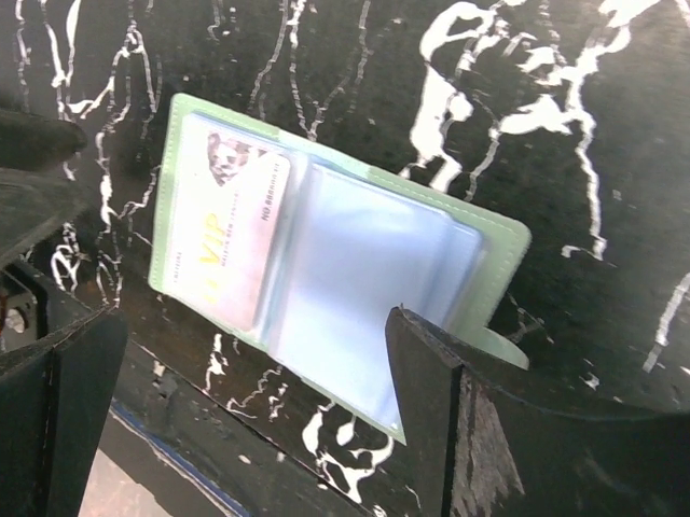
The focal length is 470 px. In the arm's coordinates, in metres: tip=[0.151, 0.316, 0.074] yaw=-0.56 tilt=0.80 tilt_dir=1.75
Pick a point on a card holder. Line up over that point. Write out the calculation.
Card holder: at (304, 241)
Spot straight below the gripper: (327, 275)
Offset right in the picture ≈ -0.011 m
Offset up in the picture ≈ 0.012 m
Picture right, in the arm's axes = (cos(yaw), sin(yaw)) = (cos(-0.56), sin(-0.56)) = (0.847, -0.531)
Picture up, in the arm's axes = (-sin(yaw), cos(yaw)) = (0.531, 0.847)
Move = offset right × picture right + offset up × picture up = -0.011 × (0.847, -0.531) + 0.012 × (0.531, 0.847) = (-0.003, 0.016) m
Goal = tip + move = (0.151, 0.316) + (-0.003, 0.016) = (0.148, 0.332) m
Distance to move = √((-0.003)² + 0.016²) = 0.016 m
Lined up to begin with (within 0.02 m)? 0.016 < 0.02, so yes
